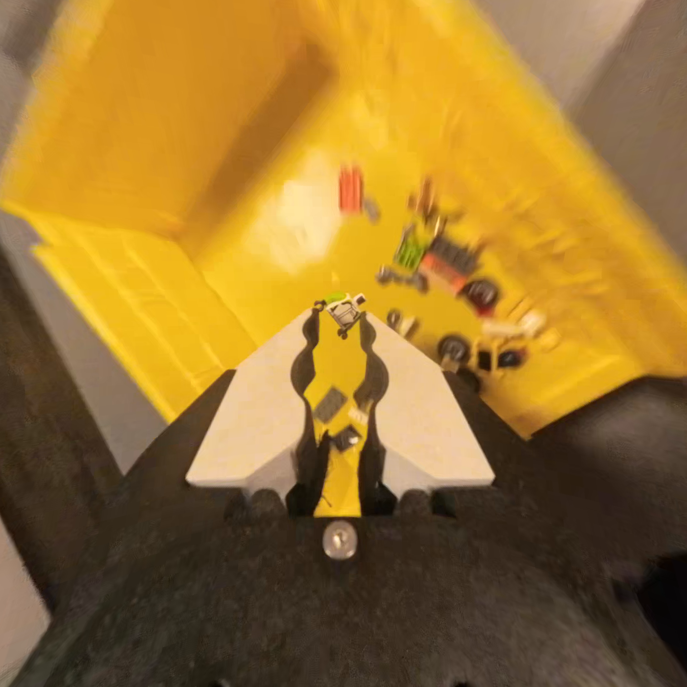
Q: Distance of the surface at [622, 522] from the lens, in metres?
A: 0.198 metres
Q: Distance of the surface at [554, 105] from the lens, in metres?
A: 0.170 metres
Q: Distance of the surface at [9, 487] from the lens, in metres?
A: 1.695 metres
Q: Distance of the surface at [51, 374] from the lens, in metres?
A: 1.440 metres
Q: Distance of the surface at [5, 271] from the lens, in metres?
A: 1.408 metres
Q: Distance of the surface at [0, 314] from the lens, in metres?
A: 1.475 metres
